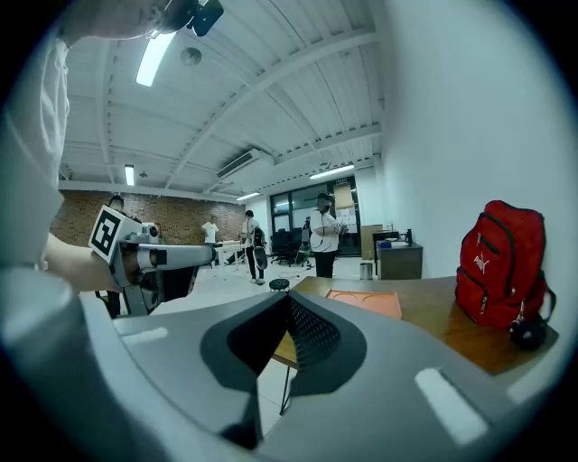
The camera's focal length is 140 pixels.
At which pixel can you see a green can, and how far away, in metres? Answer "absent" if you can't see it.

absent

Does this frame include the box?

Yep

